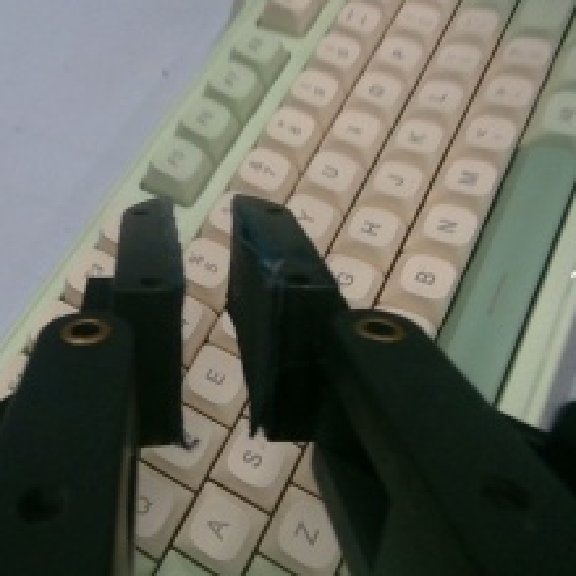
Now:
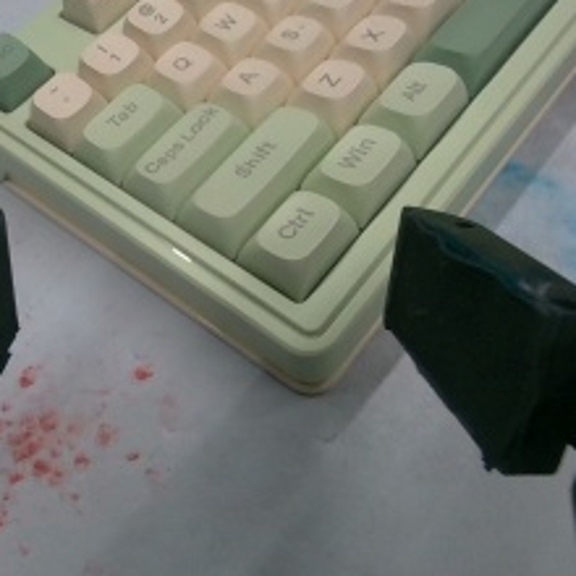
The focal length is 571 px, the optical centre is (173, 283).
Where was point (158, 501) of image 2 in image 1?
out of view
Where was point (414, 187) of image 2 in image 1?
out of view
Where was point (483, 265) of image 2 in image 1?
on the gripper
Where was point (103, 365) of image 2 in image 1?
out of view
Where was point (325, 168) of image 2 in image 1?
out of view
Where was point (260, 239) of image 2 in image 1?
out of view
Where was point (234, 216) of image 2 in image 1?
out of view
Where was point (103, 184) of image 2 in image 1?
out of view
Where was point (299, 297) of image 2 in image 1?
out of view
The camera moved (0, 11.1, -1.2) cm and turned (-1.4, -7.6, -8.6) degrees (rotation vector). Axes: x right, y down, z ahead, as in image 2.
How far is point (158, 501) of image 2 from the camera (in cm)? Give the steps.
Match in image 1: out of view, so can't triangulate
Estimated depth ≈ 12.9 cm
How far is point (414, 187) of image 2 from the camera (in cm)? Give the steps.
Match in image 1: out of view, so can't triangulate
Estimated depth ≈ 12.9 cm
